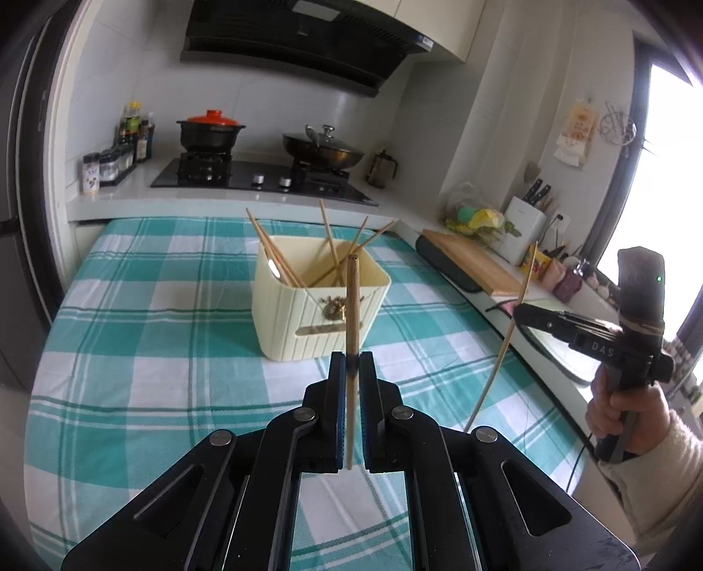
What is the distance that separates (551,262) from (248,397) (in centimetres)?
108.8

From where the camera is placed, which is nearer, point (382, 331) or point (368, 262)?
point (368, 262)

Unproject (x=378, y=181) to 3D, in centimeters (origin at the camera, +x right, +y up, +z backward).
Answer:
(14.6, 54.4, -127.0)

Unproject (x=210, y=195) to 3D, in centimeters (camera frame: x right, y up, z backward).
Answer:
(-36.0, 24.9, -61.1)

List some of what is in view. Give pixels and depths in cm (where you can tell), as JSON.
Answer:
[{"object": "single chopstick", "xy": [353, 307]}, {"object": "teal checked cloth", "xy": [154, 351], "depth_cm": 28.6}, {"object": "cream ribbed bin", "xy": [308, 316], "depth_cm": 31.9}, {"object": "hob", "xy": [264, 178]}, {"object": "red-lidded pot", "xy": [211, 129], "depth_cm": 65.2}, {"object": "wok", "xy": [323, 149], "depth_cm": 80.5}]

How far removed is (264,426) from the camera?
0.269m

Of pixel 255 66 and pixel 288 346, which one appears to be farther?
pixel 255 66

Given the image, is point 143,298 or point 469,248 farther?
point 469,248

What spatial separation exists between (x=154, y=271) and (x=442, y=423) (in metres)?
0.544

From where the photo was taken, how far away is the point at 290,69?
2.648 ft

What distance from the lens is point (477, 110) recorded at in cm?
81.1

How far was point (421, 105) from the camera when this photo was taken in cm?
102.8

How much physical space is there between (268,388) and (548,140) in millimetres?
1341

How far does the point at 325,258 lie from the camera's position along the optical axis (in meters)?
0.426

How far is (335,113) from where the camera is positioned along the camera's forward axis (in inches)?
42.78

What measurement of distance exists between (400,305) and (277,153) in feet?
3.164

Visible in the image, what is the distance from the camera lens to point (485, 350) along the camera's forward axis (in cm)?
51.2

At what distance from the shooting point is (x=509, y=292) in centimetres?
61.5
